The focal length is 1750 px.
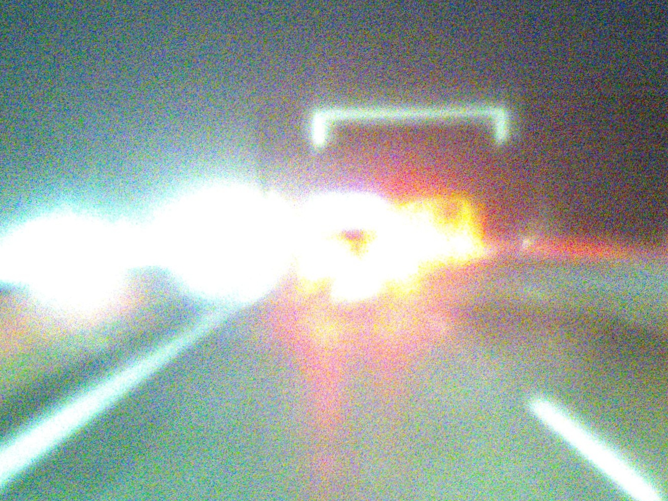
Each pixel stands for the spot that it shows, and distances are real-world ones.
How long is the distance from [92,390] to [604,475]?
5.63m

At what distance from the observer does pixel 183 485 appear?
10127 mm

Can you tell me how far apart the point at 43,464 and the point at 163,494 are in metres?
1.55

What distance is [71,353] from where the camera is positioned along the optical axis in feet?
63.4

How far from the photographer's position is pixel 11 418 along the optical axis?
13550 millimetres

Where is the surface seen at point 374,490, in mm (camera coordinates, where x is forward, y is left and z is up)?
(10148, -231, -1383)

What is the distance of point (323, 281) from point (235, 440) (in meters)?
18.9

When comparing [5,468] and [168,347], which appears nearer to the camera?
[5,468]

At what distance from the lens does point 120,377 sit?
1718cm

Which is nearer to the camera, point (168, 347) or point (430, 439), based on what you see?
point (430, 439)

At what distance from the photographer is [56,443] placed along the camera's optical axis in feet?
40.4

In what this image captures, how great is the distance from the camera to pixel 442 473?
1083cm

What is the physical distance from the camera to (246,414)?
45.3 ft

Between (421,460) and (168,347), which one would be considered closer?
(421,460)

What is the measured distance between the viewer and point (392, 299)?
30.8 metres

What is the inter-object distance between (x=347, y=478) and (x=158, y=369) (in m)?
8.13

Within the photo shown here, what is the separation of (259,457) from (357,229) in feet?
63.9

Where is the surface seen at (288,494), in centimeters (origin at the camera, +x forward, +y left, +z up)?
(1005, 26, -139)

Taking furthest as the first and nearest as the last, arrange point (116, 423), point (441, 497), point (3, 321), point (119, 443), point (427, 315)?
point (427, 315) → point (3, 321) → point (116, 423) → point (119, 443) → point (441, 497)

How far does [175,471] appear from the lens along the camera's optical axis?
1082cm

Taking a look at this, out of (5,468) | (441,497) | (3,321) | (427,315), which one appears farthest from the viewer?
(427,315)

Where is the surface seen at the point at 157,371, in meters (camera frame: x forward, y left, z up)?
(18.96, 1.91, -1.30)

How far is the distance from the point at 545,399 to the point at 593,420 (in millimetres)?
1944
